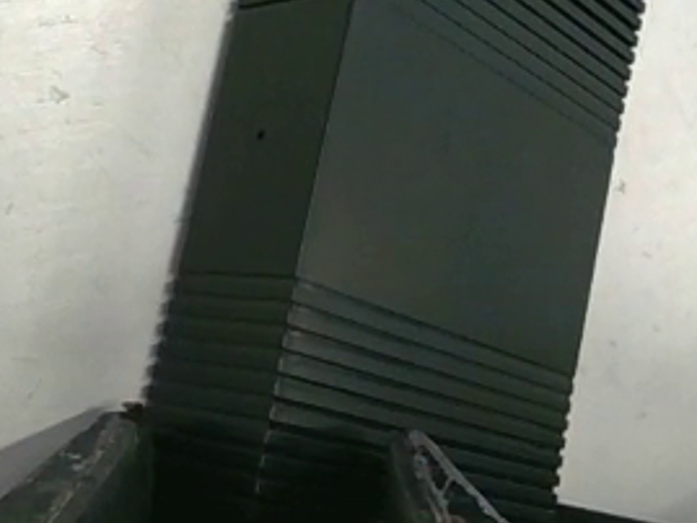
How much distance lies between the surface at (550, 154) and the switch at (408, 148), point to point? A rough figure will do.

I'd say 3 centimeters.

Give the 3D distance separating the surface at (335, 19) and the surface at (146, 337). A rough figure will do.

~5 centimeters

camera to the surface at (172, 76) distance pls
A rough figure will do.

The surface at (172, 76) sits about 16 centimeters away.

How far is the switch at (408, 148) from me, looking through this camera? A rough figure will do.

It's roughly 15 centimeters from the lens.

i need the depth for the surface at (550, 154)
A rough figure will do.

Depth: 18 centimeters.

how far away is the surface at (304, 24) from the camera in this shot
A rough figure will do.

About 15 centimeters.

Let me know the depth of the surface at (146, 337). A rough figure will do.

Estimated at 15 centimeters.

